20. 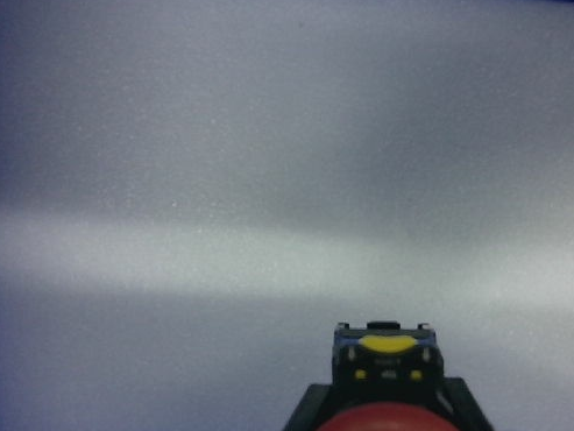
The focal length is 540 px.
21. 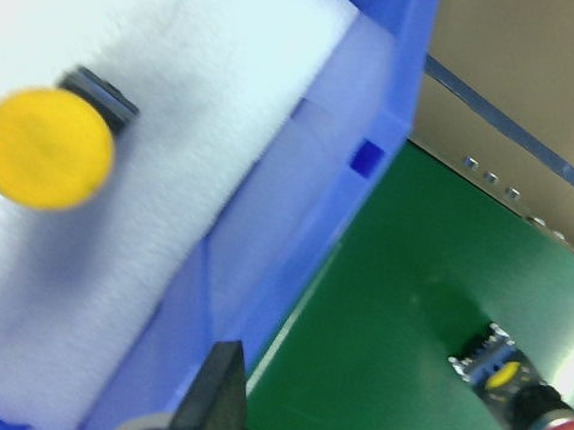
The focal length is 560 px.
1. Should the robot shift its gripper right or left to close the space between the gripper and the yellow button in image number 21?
Left.
